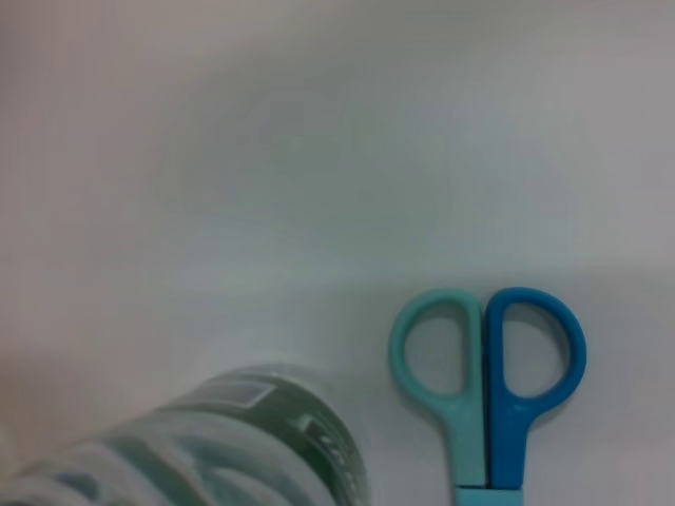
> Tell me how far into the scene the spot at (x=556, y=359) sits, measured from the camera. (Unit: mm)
184 mm.
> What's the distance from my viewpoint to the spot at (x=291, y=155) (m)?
0.195 m.
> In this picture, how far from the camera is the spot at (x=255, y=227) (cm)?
19.5 cm.
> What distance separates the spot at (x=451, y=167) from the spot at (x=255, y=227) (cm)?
6.1 cm.
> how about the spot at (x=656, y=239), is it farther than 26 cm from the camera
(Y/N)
N.
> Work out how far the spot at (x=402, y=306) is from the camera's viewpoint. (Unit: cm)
18.9 cm.
